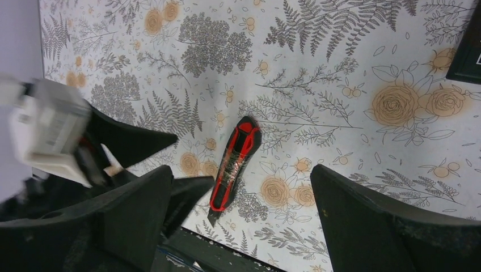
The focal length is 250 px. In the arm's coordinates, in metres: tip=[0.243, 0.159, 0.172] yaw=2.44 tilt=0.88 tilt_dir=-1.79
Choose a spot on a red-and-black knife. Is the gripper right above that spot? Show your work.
Red-and-black knife: at (244, 143)
Where the gripper would land: (312, 138)
Offset right in the picture ≈ -0.082 m
Offset up in the picture ≈ -0.008 m
Picture right, in the arm's axes = (cos(yaw), sin(yaw)) = (cos(2.44), sin(2.44)) = (-0.764, 0.645)
Picture up, in the arm's axes = (-sin(yaw), cos(yaw)) = (-0.645, -0.764)
Move = offset right × picture right + offset up × picture up = -0.082 × (-0.764, 0.645) + (-0.008) × (-0.645, -0.764) = (0.068, -0.047) m
Target = tip + move = (0.243, 0.159) + (0.068, -0.047) = (0.311, 0.112) m
Distance to move = √(0.068² + (-0.047)²) = 0.083 m
Lined up (within 0.02 m)? 0.083 ≥ 0.02, so no
